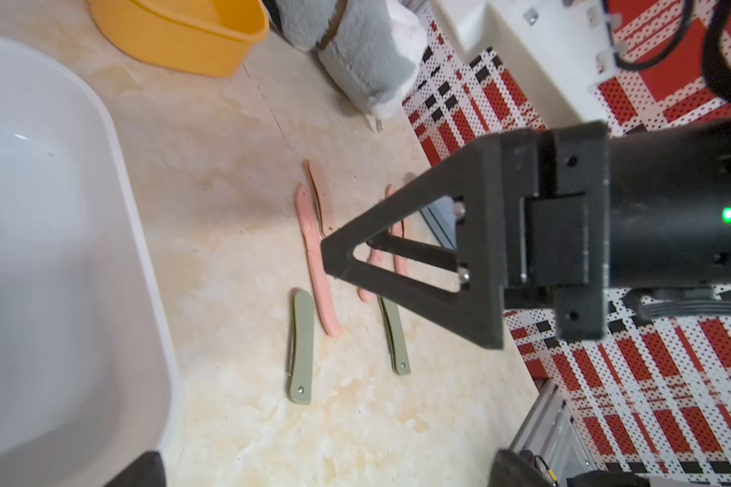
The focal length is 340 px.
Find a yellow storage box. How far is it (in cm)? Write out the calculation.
Pixel: (185, 25)
Edges: (100, 29), (268, 29)
Apparent size = 268 - 100 = 168 px
Actual size ≈ 15.3 cm
Distance = focal length · actual size / apparent size = 340 · 15.3 / 168 = 31.0 cm
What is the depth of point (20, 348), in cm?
19.5
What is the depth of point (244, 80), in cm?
39.7
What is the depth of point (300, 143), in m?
0.420
